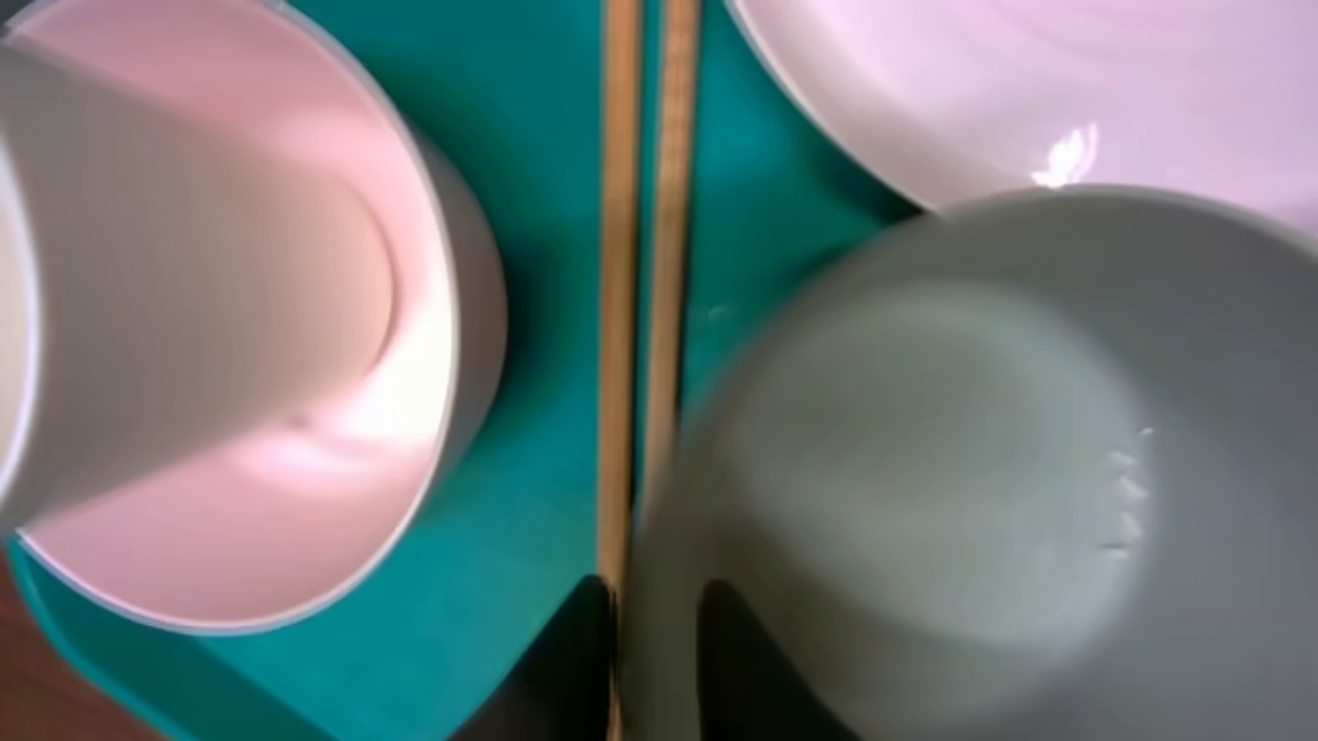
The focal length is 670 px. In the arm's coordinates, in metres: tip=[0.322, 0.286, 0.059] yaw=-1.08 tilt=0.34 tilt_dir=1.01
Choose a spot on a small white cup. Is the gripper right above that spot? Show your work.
Small white cup: at (198, 280)
Going straight down, the gripper lands at: (699, 482)
Offset right in the picture ≈ -0.068 m
Offset up in the picture ≈ 0.047 m
Picture right, in the arm's axes = (cos(yaw), sin(yaw)) = (cos(-1.08), sin(-1.08)) = (0.471, -0.882)
Picture up, in the arm's axes = (-sin(yaw), cos(yaw)) = (0.882, 0.471)
Move = offset right × picture right + offset up × picture up = -0.068 × (0.471, -0.882) + 0.047 × (0.882, 0.471) = (0.009, 0.082) m
New position = tip + move = (0.322, 0.286) + (0.009, 0.082) = (0.331, 0.368) m
Length of the move = √(0.009² + 0.082²) = 0.082 m
Lined up (within 0.02 m)? 0.082 ≥ 0.02, so no
